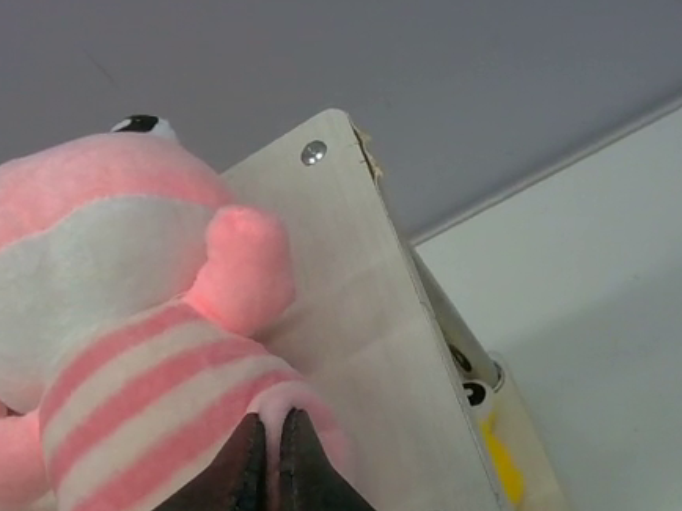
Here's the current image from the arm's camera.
Question: how far is the pink-striped toy at pixel x=132, y=343 in front of gripper along the direction its pointing
[centimeters]
Answer: 3 centimeters

Question: I need to line up with the pink-striped toy at pixel x=132, y=343. How far sideways (centimeters)?
Answer: 4 centimeters left

